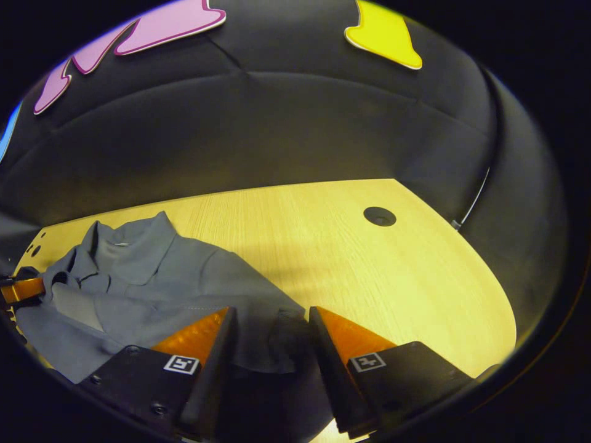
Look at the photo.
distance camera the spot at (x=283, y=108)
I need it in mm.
237 millimetres from the camera.

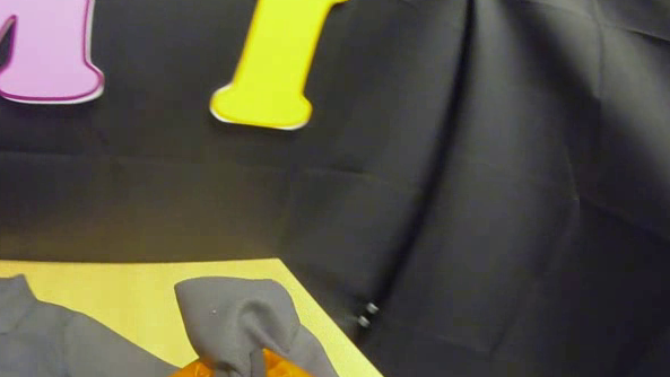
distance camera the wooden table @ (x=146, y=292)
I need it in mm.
486 millimetres from the camera.

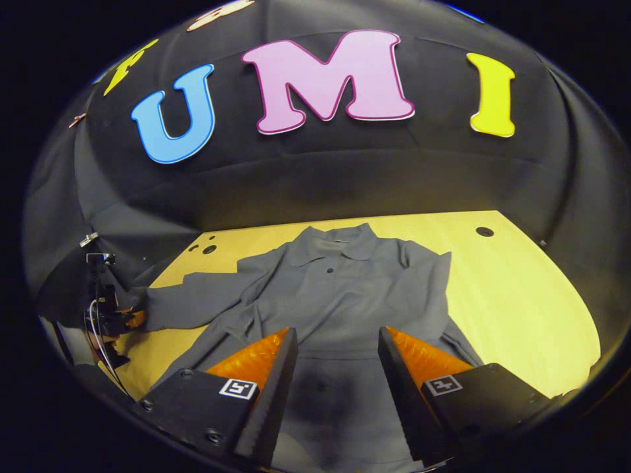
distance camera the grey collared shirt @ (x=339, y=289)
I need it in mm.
392 millimetres from the camera.

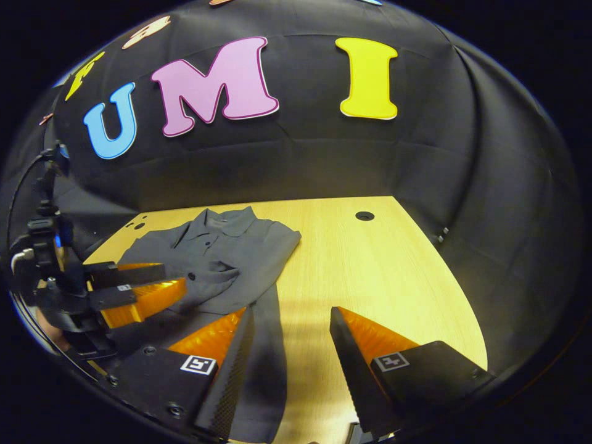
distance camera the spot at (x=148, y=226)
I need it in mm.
612 millimetres from the camera.

